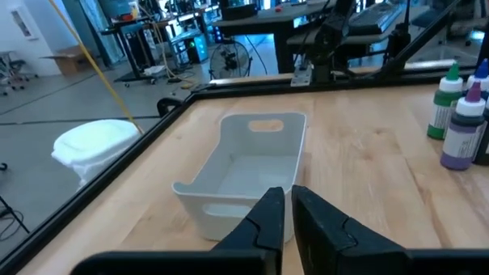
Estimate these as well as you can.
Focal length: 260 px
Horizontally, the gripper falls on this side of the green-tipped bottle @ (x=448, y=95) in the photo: left
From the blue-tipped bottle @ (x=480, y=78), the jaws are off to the left as seen in the photo.
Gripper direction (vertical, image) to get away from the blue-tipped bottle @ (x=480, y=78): down.
